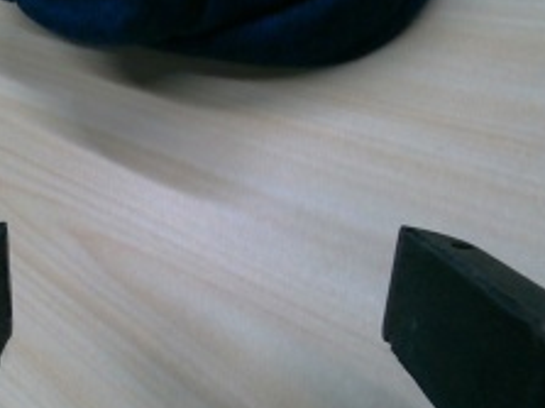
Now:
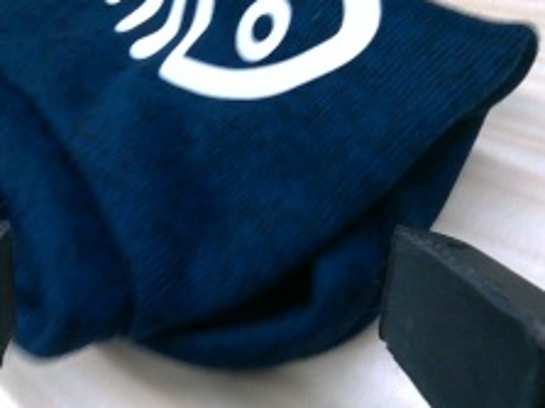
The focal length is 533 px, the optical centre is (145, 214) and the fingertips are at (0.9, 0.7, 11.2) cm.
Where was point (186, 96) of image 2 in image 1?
out of view
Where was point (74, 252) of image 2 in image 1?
out of view
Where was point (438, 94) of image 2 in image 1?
out of view
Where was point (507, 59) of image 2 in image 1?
out of view
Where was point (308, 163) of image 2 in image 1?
out of view
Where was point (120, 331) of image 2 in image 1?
[191, 19]
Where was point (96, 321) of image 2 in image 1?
[169, 9]
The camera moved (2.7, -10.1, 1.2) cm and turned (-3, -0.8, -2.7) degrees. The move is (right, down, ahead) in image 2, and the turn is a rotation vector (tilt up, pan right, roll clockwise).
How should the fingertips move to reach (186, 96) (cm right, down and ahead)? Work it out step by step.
In image 1: out of view, so can't triangulate
Depth by eye ≈ 17.8 cm
Right of the camera = (x − centre x) × depth / focal length = (186 − 145) × 17.8 / 533 = 1.4 cm
Down from the camera = (y − centre y) × depth / focal length = (96 − 214) × 17.8 / 533 = -3.9 cm
From the fingertips = (right, down, depth) − fingertips = (1.4, -3.9, 17.8) − (0.9, 0.7, 11.2) = (0.5, -4.6, 6.6) cm
Would closing now pinch that exact spot? no
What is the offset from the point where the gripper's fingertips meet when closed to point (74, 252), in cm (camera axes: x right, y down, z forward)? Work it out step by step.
In image 1: out of view, so can't triangulate
Depth by eye ≈ 14.2 cm
Right of the camera = (x − centre x) × depth / focal length = (74 − 145) × 14.2 / 533 = -1.9 cm
Down from the camera = (y − centre y) × depth / focal length = (252 − 214) × 14.2 / 533 = 1.0 cm
From the fingertips = (right, down, depth) − fingertips = (-1.9, 1.0, 14.2) − (0.9, 0.7, 11.2) = (-2.8, 0.3, 3.0) cm
Would closing now pinch that exact spot? no
